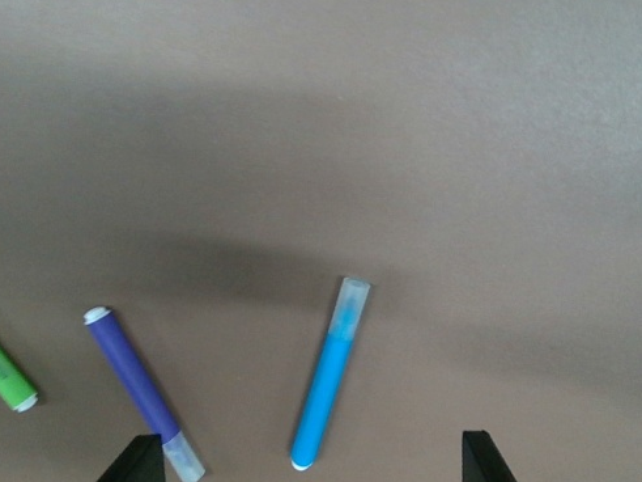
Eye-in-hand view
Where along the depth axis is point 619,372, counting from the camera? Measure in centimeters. 28.6cm
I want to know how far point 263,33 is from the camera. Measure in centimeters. 26.6cm
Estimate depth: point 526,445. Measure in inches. 12.1in
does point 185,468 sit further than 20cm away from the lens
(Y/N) Y
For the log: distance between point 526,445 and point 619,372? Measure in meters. 0.073m
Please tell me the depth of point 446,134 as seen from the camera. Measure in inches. 10.4in
